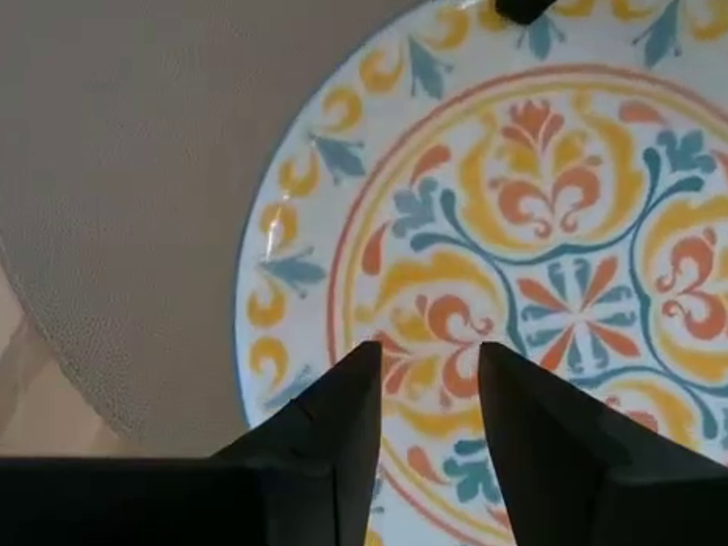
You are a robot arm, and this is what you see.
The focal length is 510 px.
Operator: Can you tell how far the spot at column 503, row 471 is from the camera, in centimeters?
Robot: 8.8 cm
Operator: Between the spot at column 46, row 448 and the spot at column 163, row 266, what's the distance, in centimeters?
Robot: 7.5 cm
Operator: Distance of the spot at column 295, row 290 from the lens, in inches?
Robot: 6.2 in
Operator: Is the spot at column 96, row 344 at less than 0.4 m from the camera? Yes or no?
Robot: yes
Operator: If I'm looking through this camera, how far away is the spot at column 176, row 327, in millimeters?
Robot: 180 mm
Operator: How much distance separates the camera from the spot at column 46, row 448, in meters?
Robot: 0.180 m
